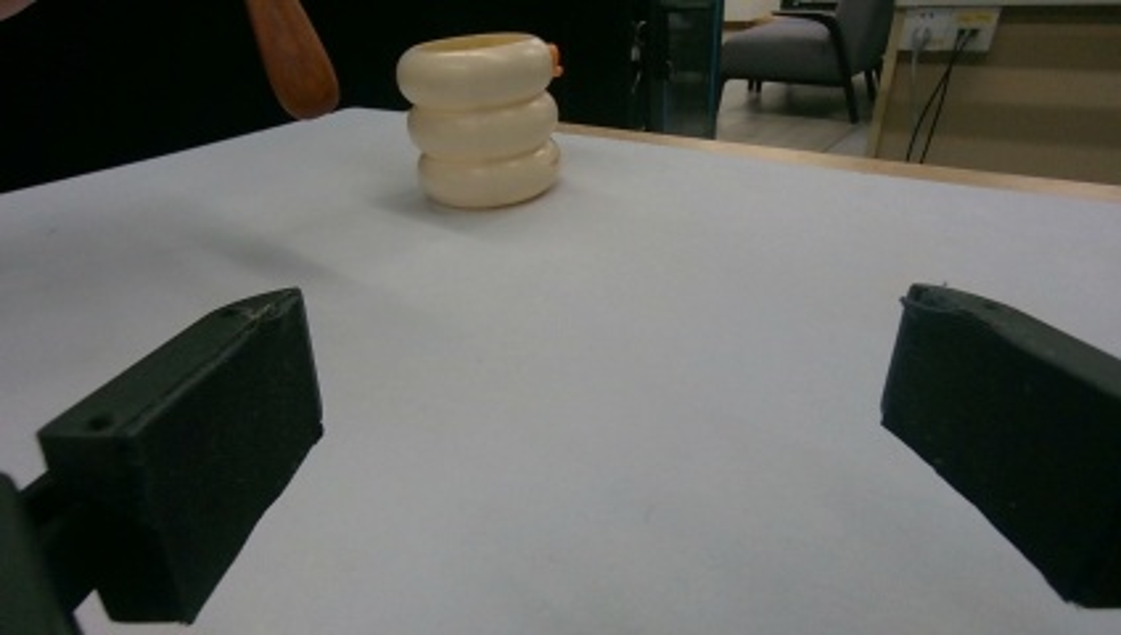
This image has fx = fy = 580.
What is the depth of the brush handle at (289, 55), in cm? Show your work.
True size: about 2.7 cm
Endpoints: (266, 64), (321, 45)
Size in pixels = sqrt((321 - 266)^2 + (64 - 45)^2) = 58 px
Distance from the camera = focal length * true size / size in pixels = 580 * 2.7 / 58 = 27.0 cm
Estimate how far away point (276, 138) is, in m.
0.62
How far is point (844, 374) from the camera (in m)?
0.21
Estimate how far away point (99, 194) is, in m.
0.49
